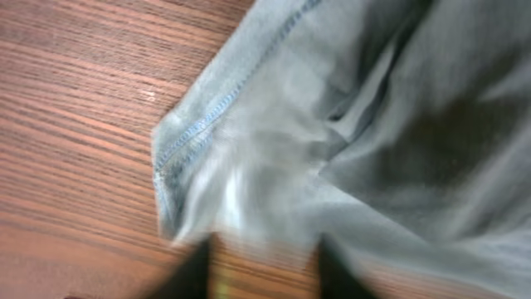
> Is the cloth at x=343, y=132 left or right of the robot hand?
Easy: right.
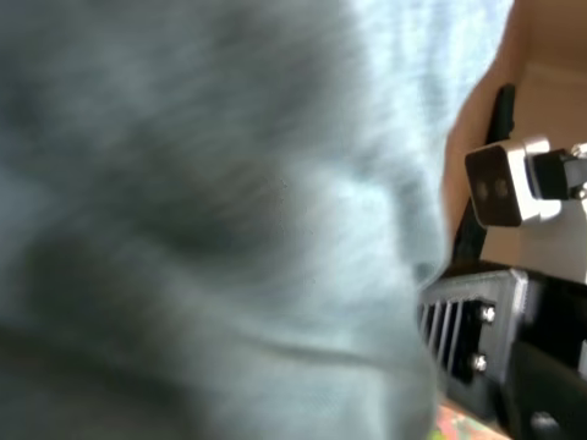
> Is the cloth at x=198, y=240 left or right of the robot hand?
Easy: left.
